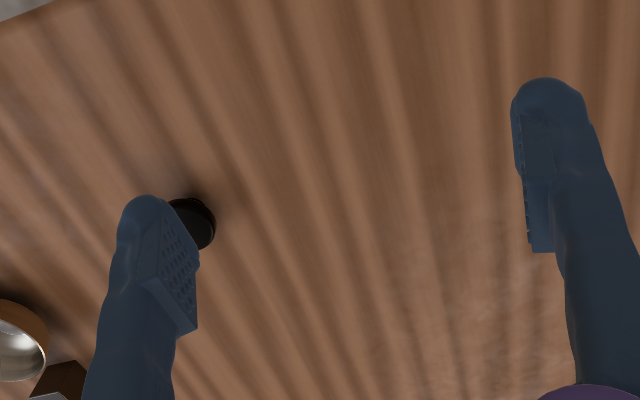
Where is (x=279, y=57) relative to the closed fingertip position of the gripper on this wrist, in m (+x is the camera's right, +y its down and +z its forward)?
(-0.040, -0.116, 0.245)

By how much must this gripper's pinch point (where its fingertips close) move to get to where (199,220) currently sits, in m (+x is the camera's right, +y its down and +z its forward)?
(-0.123, 0.026, 0.300)

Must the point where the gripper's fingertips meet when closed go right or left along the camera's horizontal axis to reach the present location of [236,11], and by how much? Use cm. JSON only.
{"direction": "left", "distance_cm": 7.3}

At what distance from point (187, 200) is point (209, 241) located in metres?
0.048

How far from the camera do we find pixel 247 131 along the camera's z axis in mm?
421

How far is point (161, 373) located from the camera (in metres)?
0.097

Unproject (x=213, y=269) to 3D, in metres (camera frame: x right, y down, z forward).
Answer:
(-0.125, 0.082, 0.522)

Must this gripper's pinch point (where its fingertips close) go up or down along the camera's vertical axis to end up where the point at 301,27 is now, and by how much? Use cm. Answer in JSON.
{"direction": "up", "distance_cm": 13.6}

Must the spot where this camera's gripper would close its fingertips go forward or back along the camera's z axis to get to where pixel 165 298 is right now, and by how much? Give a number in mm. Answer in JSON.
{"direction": "back", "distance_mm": 25}

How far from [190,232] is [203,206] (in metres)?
0.030

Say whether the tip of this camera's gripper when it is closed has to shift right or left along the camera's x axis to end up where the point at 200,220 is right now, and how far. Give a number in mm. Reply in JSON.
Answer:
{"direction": "left", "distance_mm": 122}

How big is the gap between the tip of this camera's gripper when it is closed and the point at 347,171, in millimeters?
311

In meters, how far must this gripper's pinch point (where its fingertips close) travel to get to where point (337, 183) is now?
0.318

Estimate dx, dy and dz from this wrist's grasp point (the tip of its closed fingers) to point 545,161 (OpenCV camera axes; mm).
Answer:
(42, -2, -42)

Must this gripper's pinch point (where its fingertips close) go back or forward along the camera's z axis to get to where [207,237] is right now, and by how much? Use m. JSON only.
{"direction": "forward", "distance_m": 0.312}

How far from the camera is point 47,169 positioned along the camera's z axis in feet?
1.462

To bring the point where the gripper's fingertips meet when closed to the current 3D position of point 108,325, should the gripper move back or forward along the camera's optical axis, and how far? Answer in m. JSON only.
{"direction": "back", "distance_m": 0.036}

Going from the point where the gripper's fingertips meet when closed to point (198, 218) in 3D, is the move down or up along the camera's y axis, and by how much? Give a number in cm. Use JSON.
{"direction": "down", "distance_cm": 2.4}

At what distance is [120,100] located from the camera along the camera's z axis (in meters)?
0.404

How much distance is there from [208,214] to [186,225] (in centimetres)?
2.5
